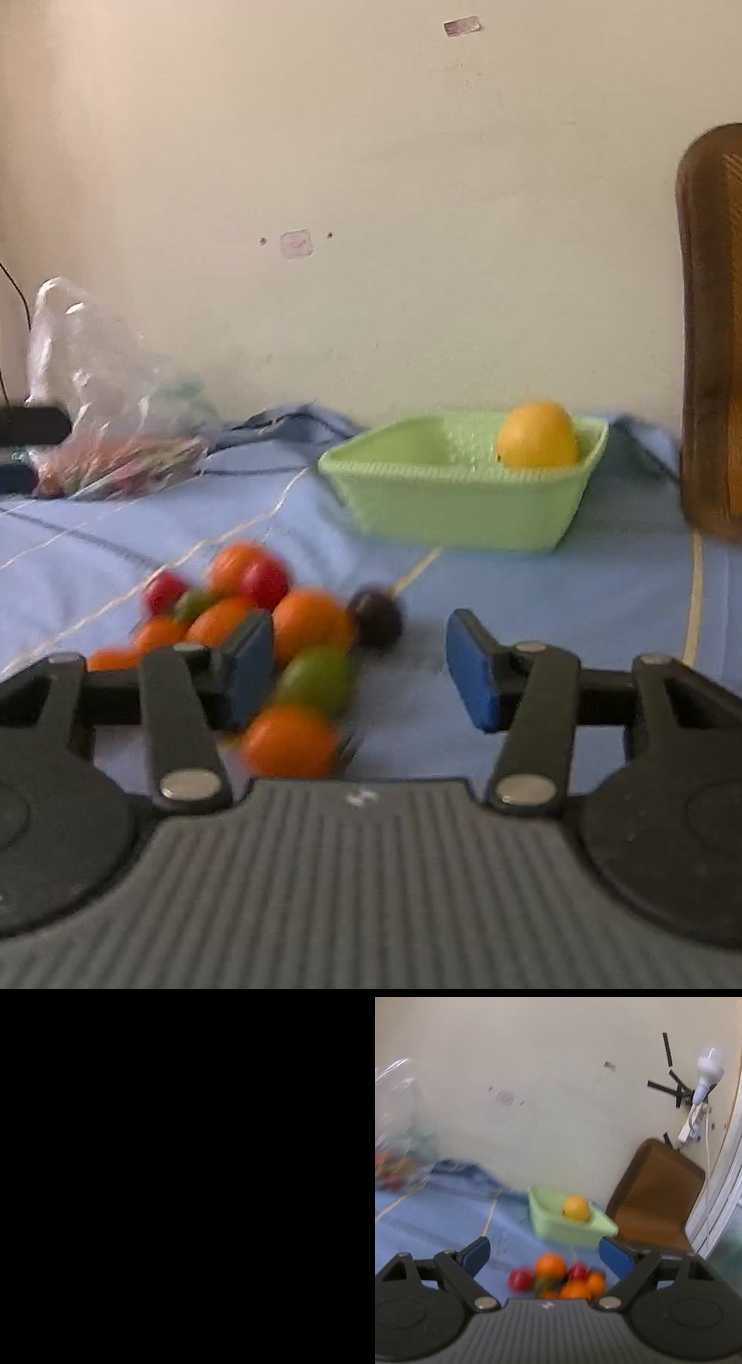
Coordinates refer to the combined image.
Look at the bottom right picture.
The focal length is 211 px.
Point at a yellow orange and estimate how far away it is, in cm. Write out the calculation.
Pixel: (575, 1208)
Opposite edges: (562, 1206), (589, 1211)
Apparent size = sqrt((589 - 562)^2 + (1211 - 1206)^2) = 27 px
Real size: about 5.9 cm
Depth = focal length * real size / apparent size = 211 * 5.9 / 27 = 46.1 cm
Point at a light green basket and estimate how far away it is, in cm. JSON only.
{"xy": [570, 1231], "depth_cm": 35.2}
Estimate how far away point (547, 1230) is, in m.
0.351
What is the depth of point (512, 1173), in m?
0.488
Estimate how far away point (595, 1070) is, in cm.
42.3
